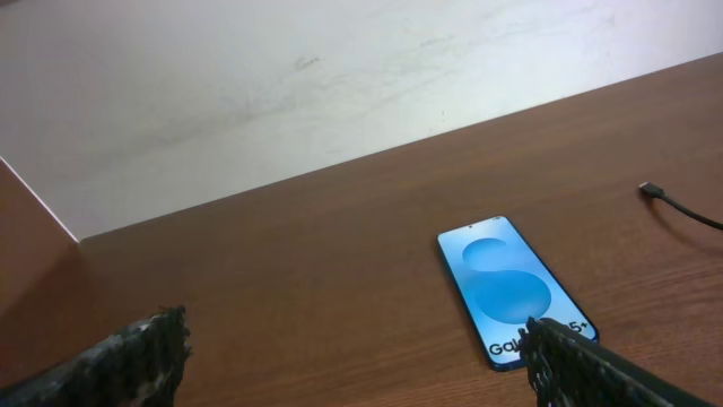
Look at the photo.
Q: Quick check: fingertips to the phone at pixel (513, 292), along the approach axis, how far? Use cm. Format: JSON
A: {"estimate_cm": 16.1}
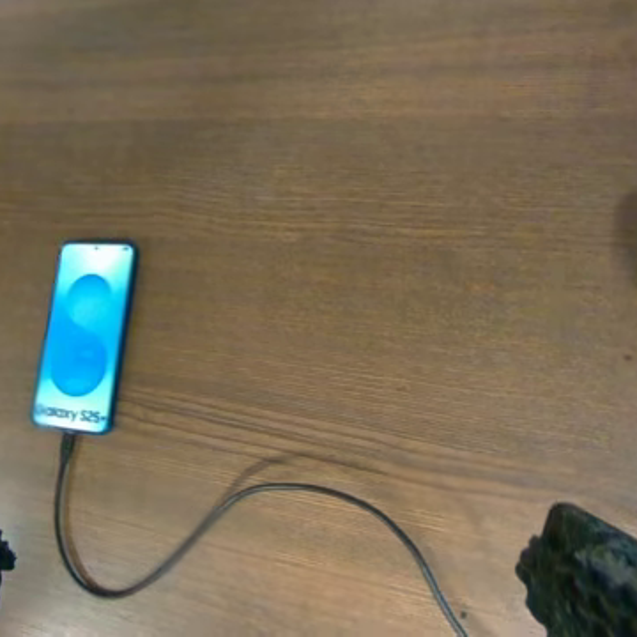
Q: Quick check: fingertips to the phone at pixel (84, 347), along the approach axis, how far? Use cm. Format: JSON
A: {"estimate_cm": 34.7}
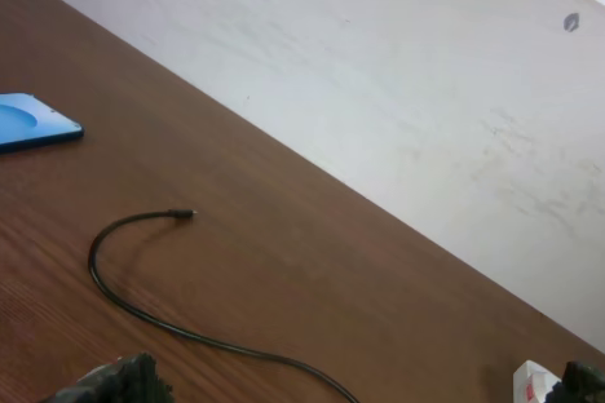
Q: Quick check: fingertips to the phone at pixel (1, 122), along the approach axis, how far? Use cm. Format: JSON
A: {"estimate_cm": 29.0}
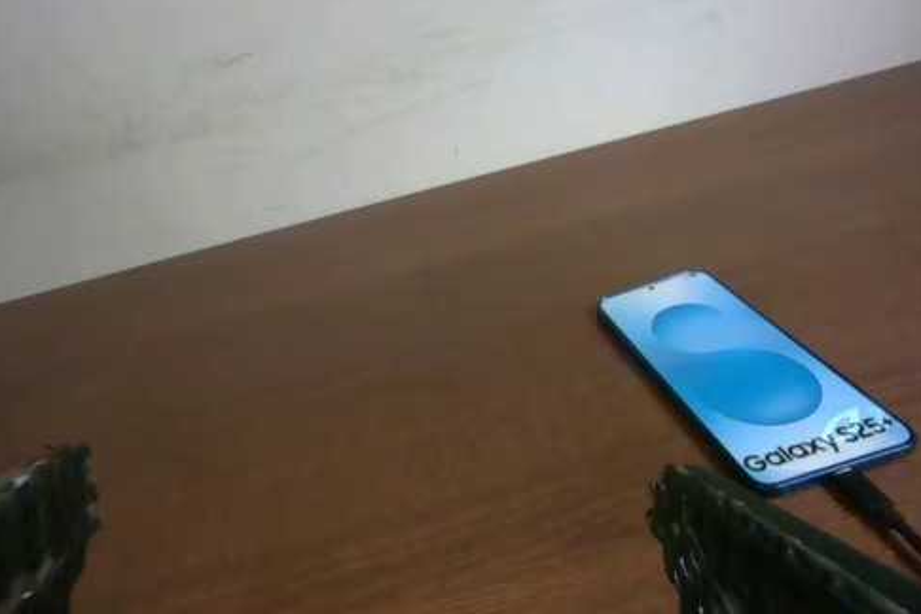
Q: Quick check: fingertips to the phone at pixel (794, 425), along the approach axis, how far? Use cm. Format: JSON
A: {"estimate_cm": 15.3}
